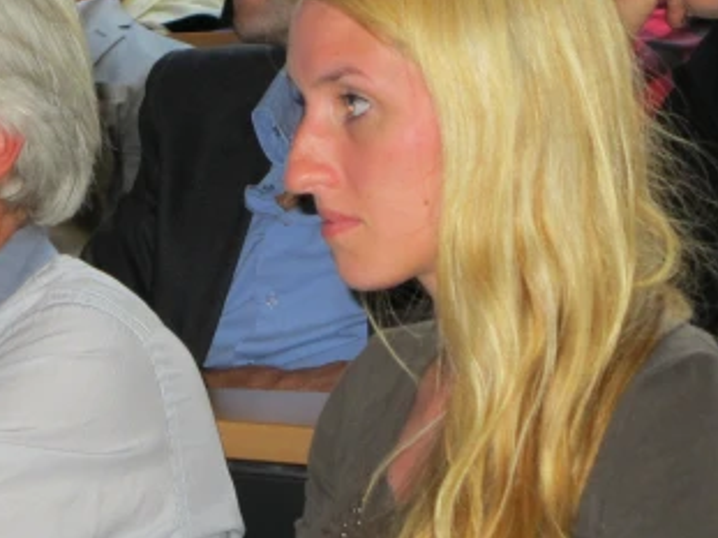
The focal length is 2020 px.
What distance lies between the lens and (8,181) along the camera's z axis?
2.13 metres

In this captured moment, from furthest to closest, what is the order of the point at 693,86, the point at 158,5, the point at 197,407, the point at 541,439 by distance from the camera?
the point at 158,5 > the point at 693,86 > the point at 197,407 > the point at 541,439

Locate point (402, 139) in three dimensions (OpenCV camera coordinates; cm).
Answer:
(3, -10, 160)

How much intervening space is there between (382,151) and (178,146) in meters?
1.53

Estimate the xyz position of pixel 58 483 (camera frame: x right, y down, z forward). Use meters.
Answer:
(-0.26, 0.19, 1.78)

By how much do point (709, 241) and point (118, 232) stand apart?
3.16 feet

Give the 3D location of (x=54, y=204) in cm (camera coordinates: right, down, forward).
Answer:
(-33, -7, 215)

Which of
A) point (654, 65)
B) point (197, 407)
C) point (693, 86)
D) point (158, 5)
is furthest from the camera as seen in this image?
point (158, 5)

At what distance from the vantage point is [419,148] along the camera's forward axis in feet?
5.24

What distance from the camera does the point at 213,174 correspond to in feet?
10.1

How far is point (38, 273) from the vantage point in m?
2.02

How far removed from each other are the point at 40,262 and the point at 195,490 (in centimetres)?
31

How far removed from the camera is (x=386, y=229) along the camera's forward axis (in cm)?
162

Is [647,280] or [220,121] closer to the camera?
[647,280]

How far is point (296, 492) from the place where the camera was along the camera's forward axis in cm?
226

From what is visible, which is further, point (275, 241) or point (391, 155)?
point (275, 241)

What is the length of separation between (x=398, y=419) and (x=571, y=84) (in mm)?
336

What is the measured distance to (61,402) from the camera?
1.81 metres

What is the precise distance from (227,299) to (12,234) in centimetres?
93

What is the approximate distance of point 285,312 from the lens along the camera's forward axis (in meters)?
3.04

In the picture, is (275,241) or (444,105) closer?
(444,105)

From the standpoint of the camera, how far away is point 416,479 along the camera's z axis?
1.64 m

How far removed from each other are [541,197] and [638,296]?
0.11m
